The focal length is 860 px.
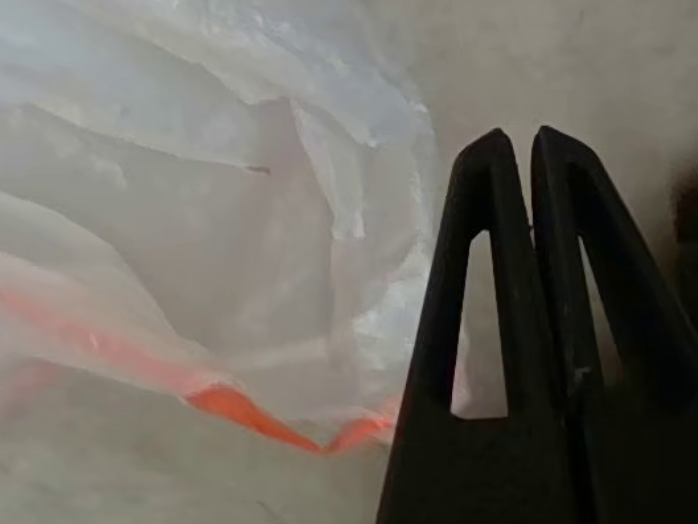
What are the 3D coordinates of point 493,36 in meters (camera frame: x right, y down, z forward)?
(0.070, -0.109, 0.404)

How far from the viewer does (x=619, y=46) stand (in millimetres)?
420

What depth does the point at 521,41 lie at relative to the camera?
0.408 meters

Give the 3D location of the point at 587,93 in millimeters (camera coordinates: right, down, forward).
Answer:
(122, -87, 425)

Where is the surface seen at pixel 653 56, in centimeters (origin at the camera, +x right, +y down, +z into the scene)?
(15.9, -10.7, 42.6)

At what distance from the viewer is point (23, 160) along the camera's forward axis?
0.980 feet

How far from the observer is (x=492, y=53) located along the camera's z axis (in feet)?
1.337

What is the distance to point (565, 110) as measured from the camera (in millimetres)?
426

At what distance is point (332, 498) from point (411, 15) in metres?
0.258

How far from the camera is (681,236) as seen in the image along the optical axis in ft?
1.337

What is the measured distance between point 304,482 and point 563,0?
0.282m

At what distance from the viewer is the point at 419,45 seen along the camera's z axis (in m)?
0.399

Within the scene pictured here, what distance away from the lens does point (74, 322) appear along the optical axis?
24.3cm

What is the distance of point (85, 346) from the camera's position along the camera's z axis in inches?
9.58
